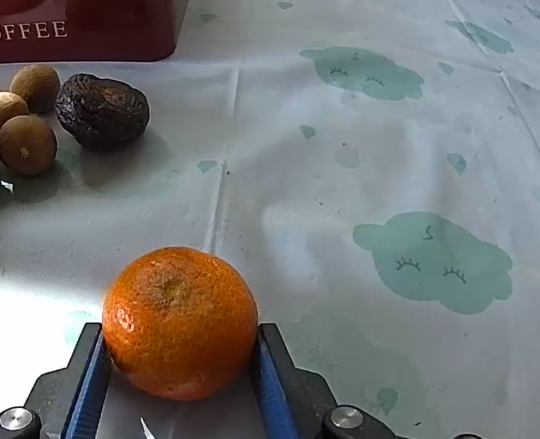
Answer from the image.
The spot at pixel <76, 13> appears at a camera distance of 18.5 centimetres.
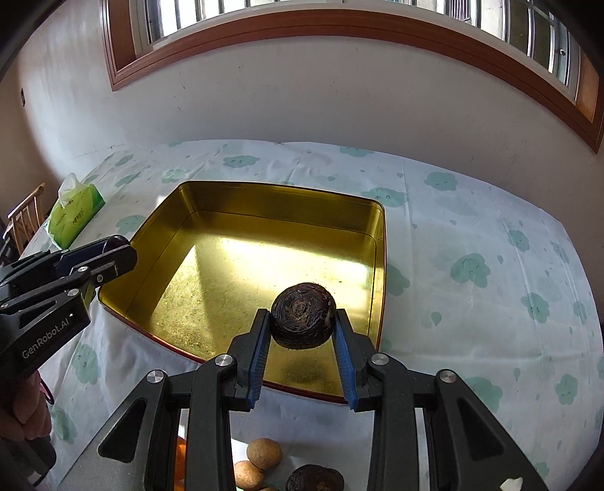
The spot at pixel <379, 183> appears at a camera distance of 31.6 centimetres.
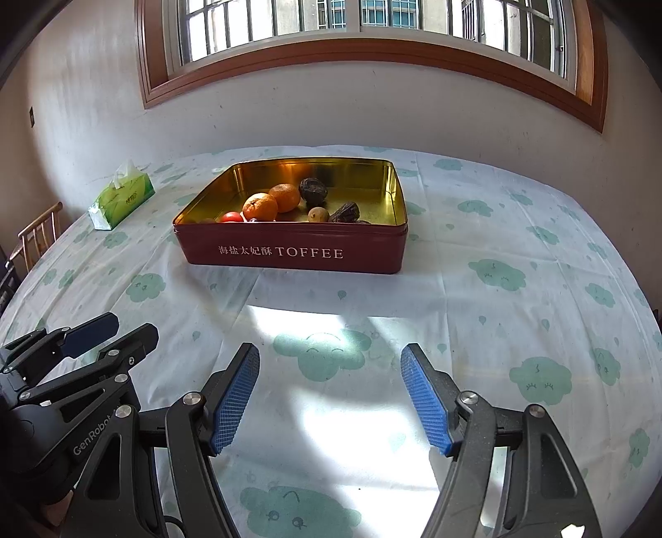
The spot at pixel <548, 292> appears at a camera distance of 20.3 centimetres.
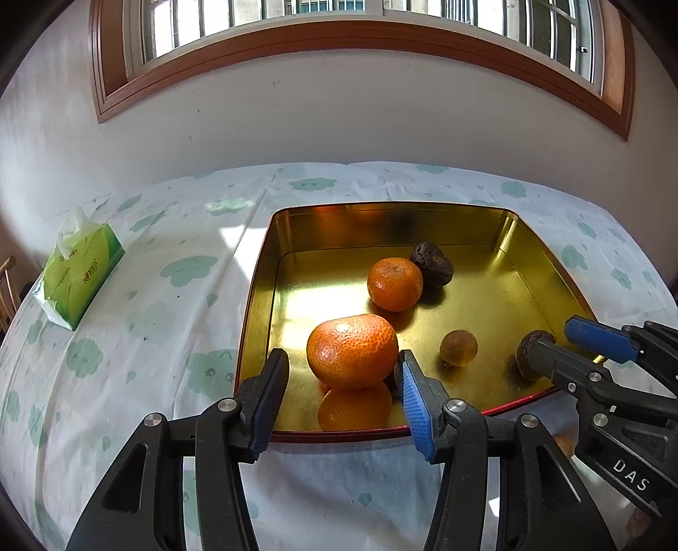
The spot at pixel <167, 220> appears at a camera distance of 31.3 centimetres.
